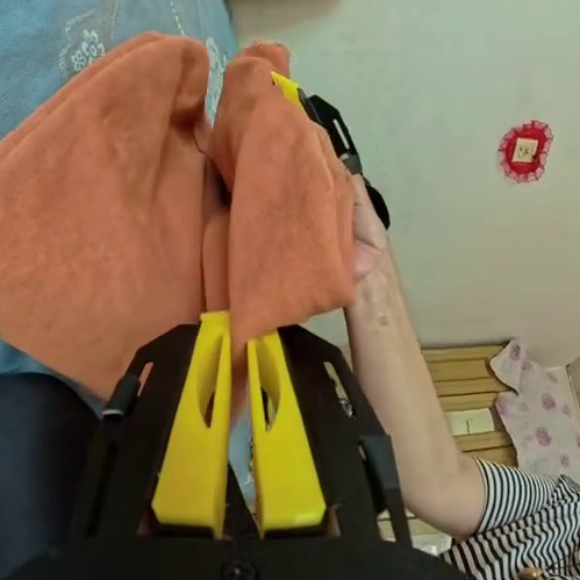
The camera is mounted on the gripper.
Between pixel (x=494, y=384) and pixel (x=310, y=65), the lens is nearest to pixel (x=310, y=65).
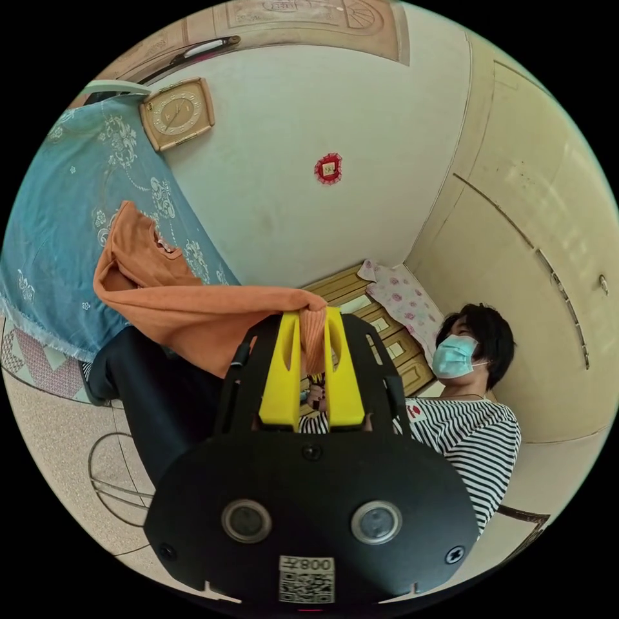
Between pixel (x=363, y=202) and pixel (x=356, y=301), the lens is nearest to pixel (x=363, y=202).
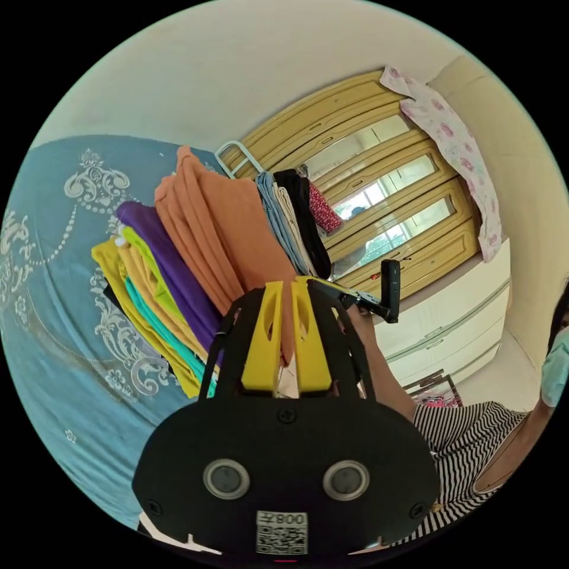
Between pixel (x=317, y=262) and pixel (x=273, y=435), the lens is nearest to pixel (x=273, y=435).
